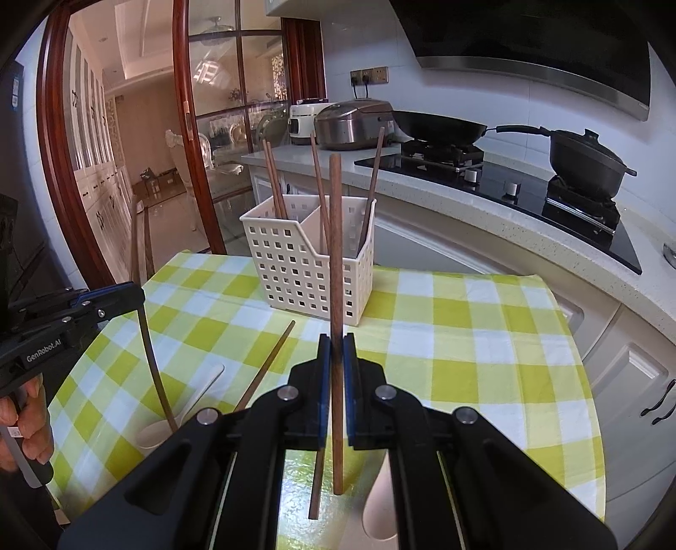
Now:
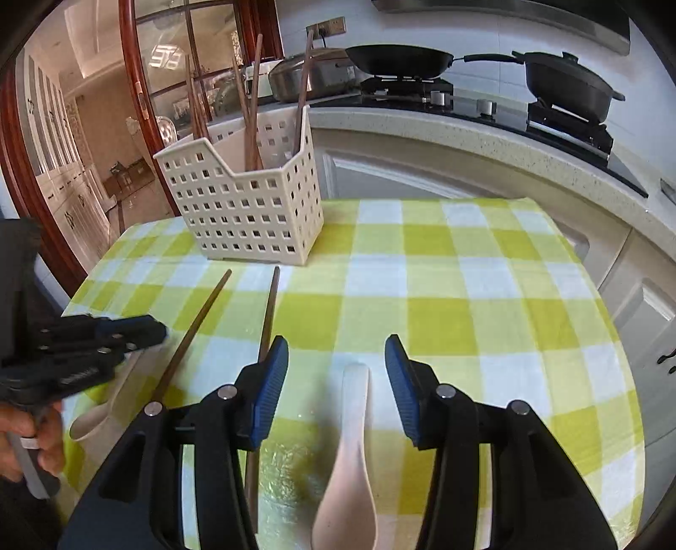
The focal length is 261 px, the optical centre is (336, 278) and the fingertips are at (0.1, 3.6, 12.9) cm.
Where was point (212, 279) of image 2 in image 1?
[278, 326]
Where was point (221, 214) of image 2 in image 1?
[295, 278]
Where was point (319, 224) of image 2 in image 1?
[369, 292]
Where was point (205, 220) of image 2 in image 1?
[279, 279]
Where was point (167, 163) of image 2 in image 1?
[253, 228]
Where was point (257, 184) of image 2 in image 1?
[335, 265]
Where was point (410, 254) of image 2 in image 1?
[437, 324]
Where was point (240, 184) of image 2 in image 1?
[319, 262]
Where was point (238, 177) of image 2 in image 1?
[320, 257]
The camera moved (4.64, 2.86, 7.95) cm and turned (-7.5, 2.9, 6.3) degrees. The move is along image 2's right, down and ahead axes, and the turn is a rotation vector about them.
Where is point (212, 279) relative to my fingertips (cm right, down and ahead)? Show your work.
Same point in image 1: (278, 326)
Lens distortion: too large to triangulate
Depth by eye ~ 27.0 cm
Right of the camera ~ -13.9 cm
Down from the camera ~ 0.1 cm
From the fingertips = (right, down, depth) - fingertips = (-13.9, 0.1, 27.0) - (0.1, 3.6, 12.9) = (-14.0, -3.5, 14.1) cm
Between the fingers? no
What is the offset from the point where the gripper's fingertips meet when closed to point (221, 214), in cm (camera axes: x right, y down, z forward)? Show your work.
Same point in image 1: (295, 278)
Lens distortion: too large to triangulate
Depth by eye ~ 23.6 cm
Right of the camera ~ -11.5 cm
Down from the camera ~ -6.4 cm
From the fingertips = (right, down, depth) - fingertips = (-11.5, -6.4, 23.6) - (0.1, 3.6, 12.9) = (-11.6, -10.0, 10.7) cm
Between the fingers? no
